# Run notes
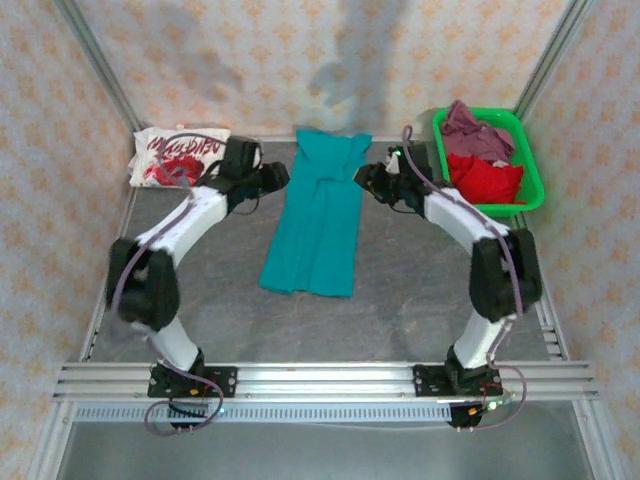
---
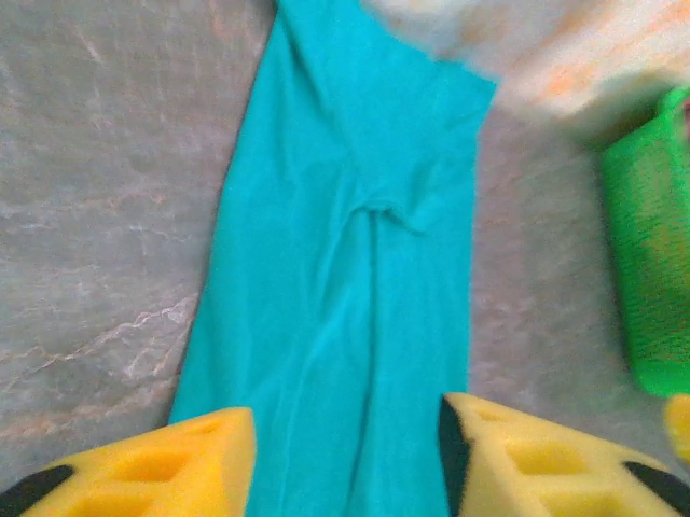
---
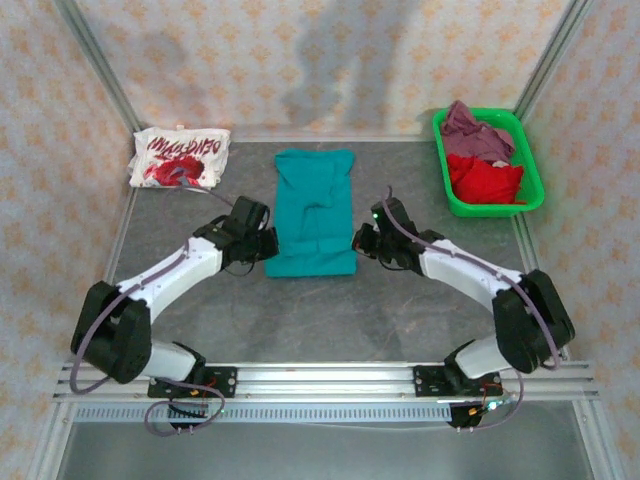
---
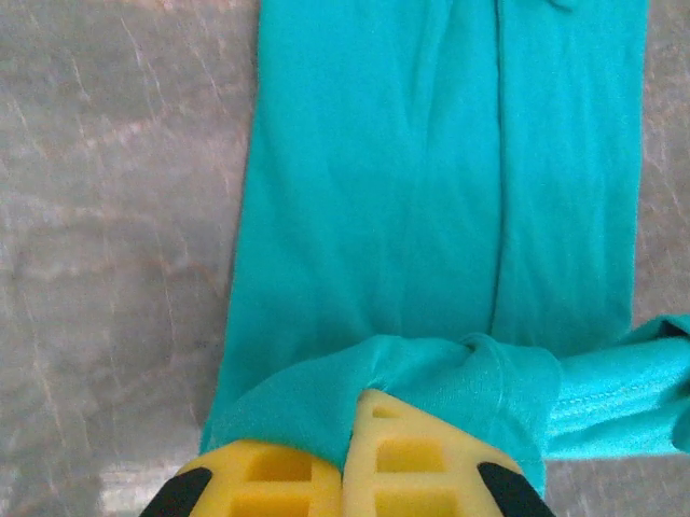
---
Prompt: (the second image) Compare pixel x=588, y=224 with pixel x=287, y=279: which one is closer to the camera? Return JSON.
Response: {"result": "pixel x=287, y=279"}

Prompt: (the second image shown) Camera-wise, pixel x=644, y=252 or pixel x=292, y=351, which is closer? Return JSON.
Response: {"result": "pixel x=292, y=351"}

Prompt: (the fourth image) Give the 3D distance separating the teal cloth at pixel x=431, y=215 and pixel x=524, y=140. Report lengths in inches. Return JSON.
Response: {"result_in": 2.7}

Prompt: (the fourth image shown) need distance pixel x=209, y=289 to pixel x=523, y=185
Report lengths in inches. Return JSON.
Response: {"result_in": 6.3}

